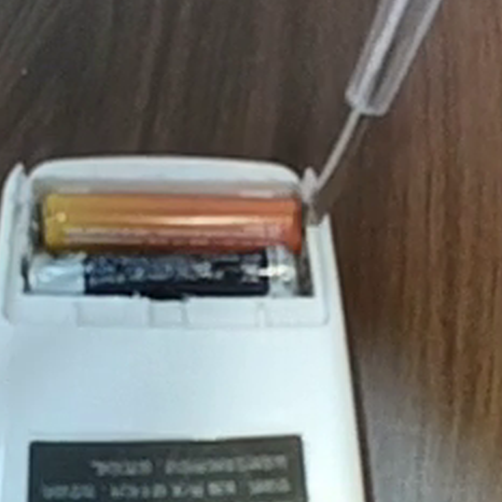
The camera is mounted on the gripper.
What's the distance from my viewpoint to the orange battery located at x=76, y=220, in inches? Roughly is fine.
5 in
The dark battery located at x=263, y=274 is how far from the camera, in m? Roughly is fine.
0.11 m
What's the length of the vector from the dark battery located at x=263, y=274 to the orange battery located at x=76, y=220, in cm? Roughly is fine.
3 cm
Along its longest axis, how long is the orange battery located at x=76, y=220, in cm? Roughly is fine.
4 cm
